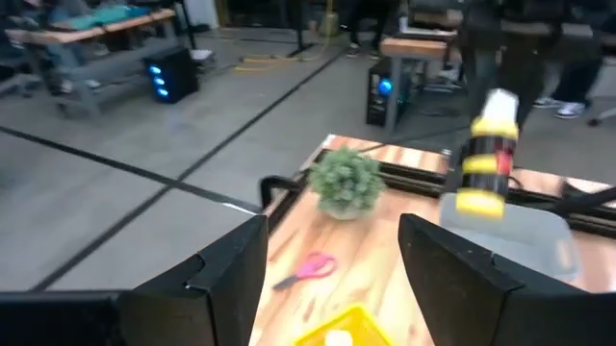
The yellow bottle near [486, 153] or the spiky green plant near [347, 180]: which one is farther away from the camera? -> The spiky green plant.
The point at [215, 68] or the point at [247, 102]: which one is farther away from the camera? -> The point at [215, 68].
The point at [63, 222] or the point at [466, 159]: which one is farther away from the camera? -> The point at [63, 222].
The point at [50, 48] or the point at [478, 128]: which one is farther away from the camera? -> The point at [50, 48].
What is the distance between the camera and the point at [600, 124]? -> 249 centimetres.
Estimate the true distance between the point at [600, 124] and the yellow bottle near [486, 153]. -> 318 centimetres.
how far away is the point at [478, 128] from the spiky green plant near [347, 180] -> 34 centimetres.
